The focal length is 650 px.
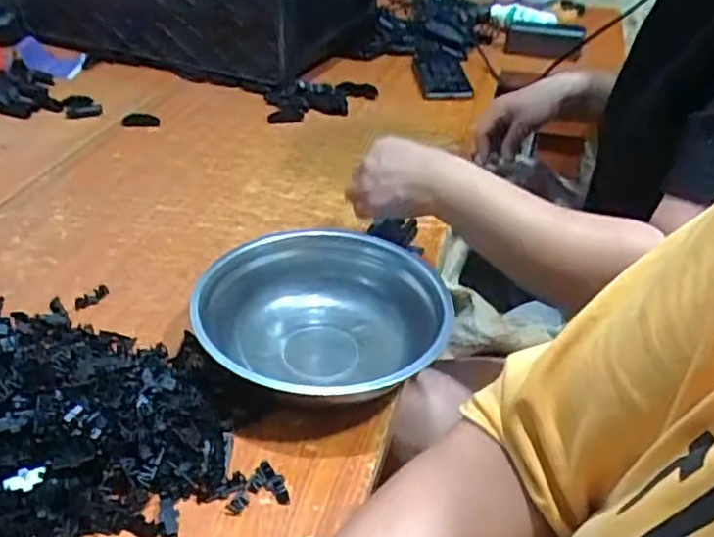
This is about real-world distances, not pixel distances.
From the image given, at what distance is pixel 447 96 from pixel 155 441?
836mm

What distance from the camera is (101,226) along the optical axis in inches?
28.26

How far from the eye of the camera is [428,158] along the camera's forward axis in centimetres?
57.1

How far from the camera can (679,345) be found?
0.835 ft

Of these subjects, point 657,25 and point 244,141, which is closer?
point 657,25

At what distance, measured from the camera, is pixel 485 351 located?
679 millimetres

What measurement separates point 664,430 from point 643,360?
27 mm

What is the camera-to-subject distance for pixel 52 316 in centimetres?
56.1

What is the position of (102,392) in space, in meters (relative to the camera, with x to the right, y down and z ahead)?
(-0.179, 0.087, 0.439)

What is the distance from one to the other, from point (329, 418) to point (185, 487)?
0.395 feet

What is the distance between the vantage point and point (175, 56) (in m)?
1.139

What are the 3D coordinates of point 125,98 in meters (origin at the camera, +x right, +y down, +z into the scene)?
(-0.409, -0.300, 1.123)

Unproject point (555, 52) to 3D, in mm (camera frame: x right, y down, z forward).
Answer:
(399, -438, 1388)

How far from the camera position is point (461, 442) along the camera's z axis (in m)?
0.339

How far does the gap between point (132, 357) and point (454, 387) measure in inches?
11.91

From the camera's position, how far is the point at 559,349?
319 mm

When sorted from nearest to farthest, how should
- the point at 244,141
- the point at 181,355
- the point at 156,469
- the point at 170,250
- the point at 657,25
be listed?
1. the point at 156,469
2. the point at 181,355
3. the point at 170,250
4. the point at 657,25
5. the point at 244,141

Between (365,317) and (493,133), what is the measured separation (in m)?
0.382

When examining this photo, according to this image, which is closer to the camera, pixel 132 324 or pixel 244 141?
pixel 132 324

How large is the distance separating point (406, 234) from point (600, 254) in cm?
23.3

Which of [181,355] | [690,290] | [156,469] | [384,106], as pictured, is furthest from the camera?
[384,106]

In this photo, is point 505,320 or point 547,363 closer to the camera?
point 547,363

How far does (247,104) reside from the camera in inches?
40.37
